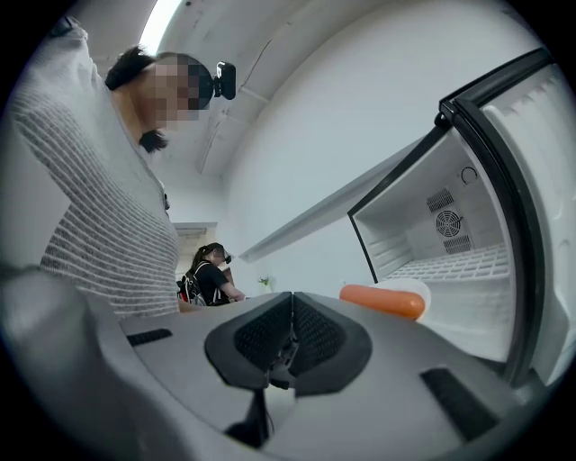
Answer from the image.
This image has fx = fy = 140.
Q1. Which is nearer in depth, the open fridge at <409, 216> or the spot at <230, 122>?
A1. the open fridge at <409, 216>

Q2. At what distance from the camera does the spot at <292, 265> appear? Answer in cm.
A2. approx. 135.9 cm

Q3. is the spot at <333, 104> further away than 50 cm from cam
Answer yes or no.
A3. yes

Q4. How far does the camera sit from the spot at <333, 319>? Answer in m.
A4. approx. 0.065 m

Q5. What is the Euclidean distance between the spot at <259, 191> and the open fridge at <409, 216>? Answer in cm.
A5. approx. 135.5 cm

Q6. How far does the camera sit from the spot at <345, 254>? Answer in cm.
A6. approx. 99.1 cm

